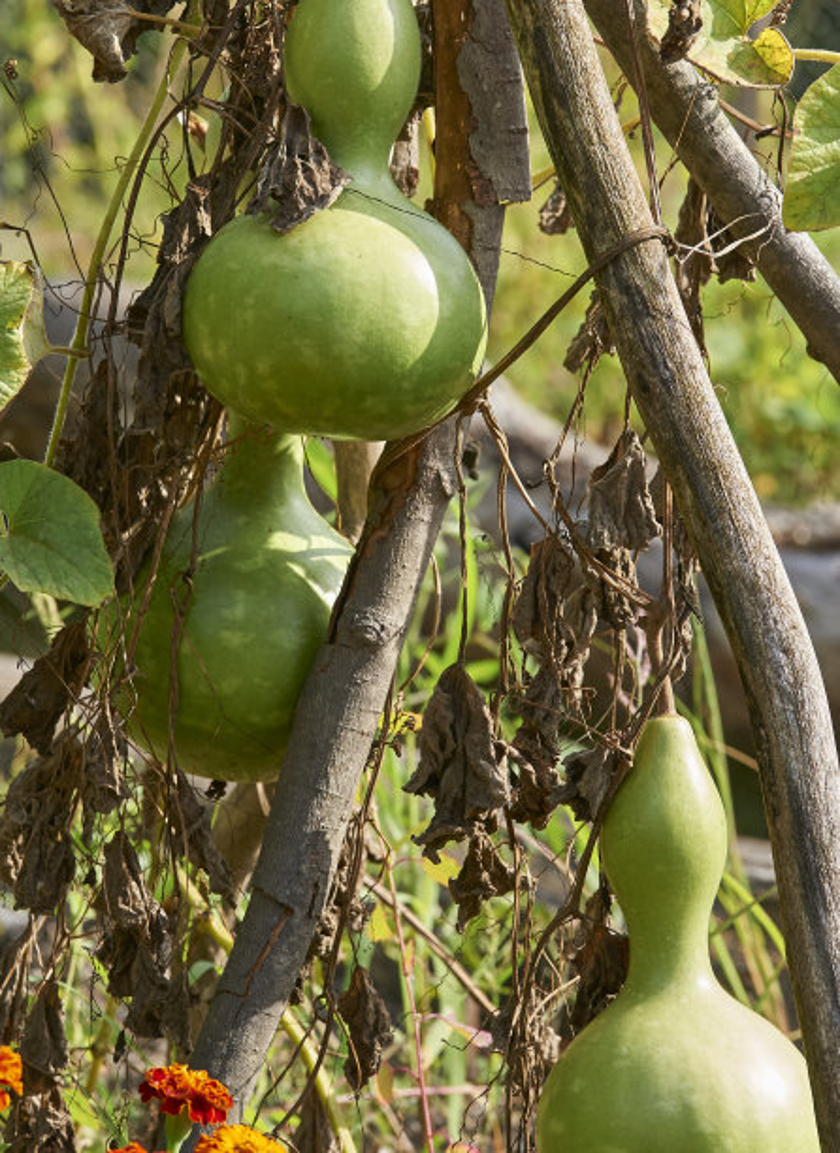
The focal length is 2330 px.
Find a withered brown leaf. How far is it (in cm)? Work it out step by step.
Position in the image: (458, 762)
Edge pixels: (436, 860), (462, 665)
Span in pixels = sqrt((462 - 436)**2 + (860 - 665)**2) = 197 px
Physical span ~ 11.7 cm
Depth = focal length * physical span / span in pixels = 2330 * 11.7 / 197 = 138.4 cm
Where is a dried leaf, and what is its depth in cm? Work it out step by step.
Position in the image: (138, 948)
Edge pixels: (110, 841), (162, 1035)
Span in pixels = sqrt((162 - 110)**2 + (1035 - 841)**2) = 201 px
Physical span ~ 12.8 cm
Depth = focal length * physical span / span in pixels = 2330 * 12.8 / 201 = 148.4 cm
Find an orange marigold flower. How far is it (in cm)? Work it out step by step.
Position in the image: (187, 1093)
Edge pixels: (142, 1080), (230, 1106)
Span in pixels = sqrt((230 - 142)**2 + (1106 - 1080)**2) = 92 px
Physical span ~ 5.4 cm
Depth = focal length * physical span / span in pixels = 2330 * 5.4 / 92 = 136.8 cm
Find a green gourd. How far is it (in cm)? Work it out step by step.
Position in the image: (673, 991)
Edge pixels: (662, 716), (680, 1150)
Span in pixels = sqrt((680 - 662)**2 + (1150 - 716)**2) = 434 px
Physical span ~ 24.9 cm
Depth = focal length * physical span / span in pixels = 2330 * 24.9 / 434 = 133.7 cm
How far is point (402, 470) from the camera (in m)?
1.417
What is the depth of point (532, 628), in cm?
141.1
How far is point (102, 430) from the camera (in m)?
1.467
